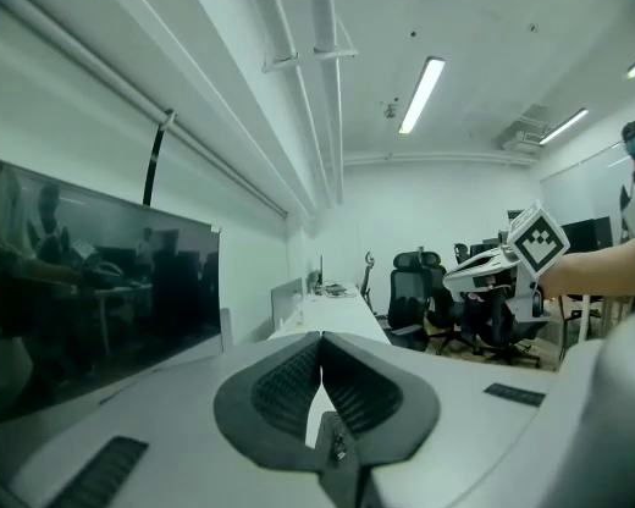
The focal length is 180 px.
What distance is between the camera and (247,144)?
925 millimetres

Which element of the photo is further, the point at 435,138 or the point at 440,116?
the point at 435,138

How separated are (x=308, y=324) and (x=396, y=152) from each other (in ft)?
10.671

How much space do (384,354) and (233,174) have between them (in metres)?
1.321

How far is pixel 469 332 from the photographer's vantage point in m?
1.253

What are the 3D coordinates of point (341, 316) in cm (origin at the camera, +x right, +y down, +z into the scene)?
(16.8, 45.0, 128.1)

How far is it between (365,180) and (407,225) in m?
1.129

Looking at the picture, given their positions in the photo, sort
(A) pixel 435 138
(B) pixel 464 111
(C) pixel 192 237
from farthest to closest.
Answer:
(A) pixel 435 138, (B) pixel 464 111, (C) pixel 192 237

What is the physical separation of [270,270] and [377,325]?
108.3cm

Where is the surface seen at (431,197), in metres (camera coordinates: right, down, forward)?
(2.152, -1.044, 3.040)

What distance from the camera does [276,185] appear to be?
57.83 inches

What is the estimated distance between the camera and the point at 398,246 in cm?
307.3

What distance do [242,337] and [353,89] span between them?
3.095m

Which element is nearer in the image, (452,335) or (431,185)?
(452,335)

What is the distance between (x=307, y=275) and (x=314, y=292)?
9.69 inches

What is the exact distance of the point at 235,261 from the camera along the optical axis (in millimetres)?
1127

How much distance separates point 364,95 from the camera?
2071 mm

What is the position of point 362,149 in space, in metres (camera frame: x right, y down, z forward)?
(0.861, -2.003, 3.168)

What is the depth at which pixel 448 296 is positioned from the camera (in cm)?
167.8

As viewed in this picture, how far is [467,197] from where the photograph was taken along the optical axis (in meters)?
2.950

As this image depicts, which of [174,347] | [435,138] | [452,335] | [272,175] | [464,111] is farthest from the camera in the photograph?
[435,138]

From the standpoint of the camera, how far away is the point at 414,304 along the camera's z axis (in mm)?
1447
